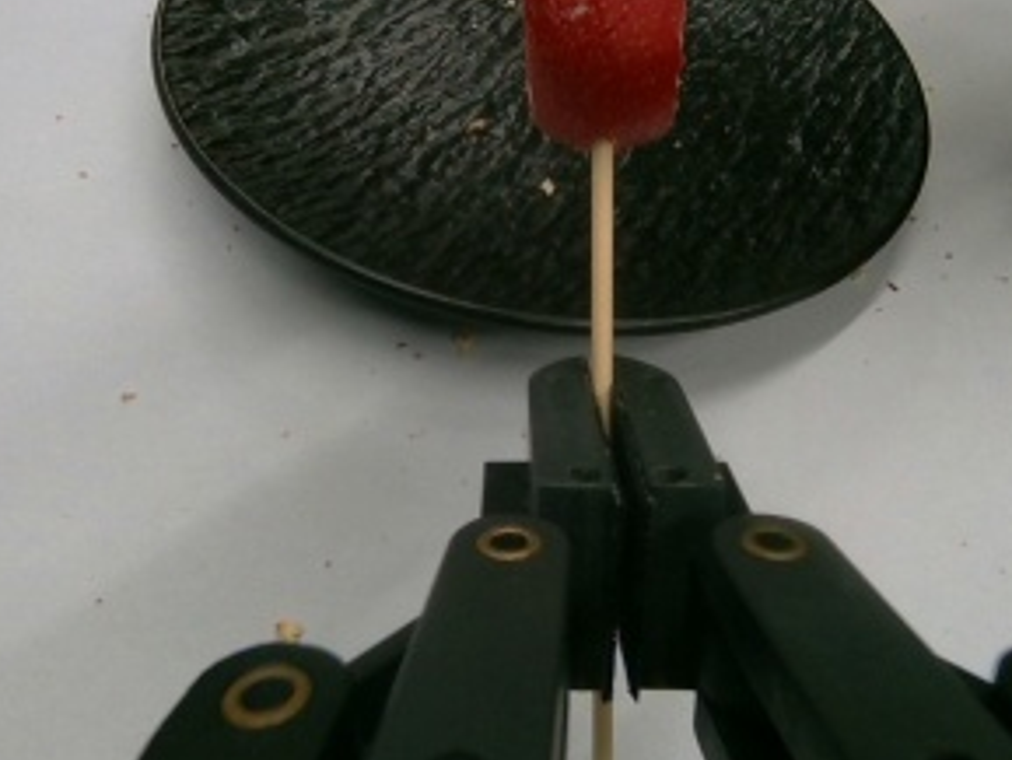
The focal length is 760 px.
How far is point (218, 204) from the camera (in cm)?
19.0
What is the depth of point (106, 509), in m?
0.14
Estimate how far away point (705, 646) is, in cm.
7.5
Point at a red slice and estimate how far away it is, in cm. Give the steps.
Location: (604, 15)
Edge pixels: (527, 54), (681, 54)
Size in pixels = 681 - 527 = 154 px
Physical size ≈ 1.8 cm
Depth = focal length * physical size / size in pixels = 760 * 1.8 / 154 = 8.9 cm
